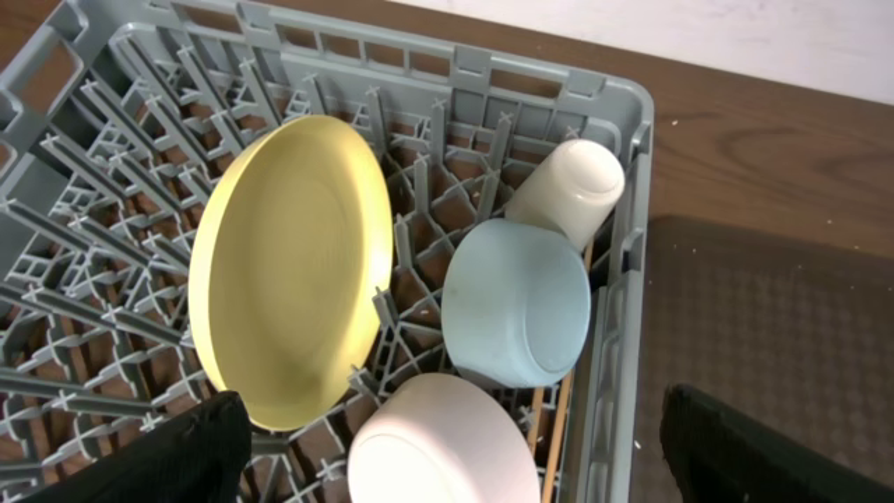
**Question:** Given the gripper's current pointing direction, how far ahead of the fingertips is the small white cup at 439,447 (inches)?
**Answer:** approximately 3.7 inches

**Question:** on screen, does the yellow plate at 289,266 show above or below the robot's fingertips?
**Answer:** above

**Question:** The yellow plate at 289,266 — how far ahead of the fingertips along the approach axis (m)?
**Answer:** approximately 0.174 metres

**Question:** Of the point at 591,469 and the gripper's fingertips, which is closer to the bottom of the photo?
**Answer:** the point at 591,469

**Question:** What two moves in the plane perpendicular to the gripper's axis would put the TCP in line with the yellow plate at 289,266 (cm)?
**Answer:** left by 9.8 centimetres / down by 5.7 centimetres

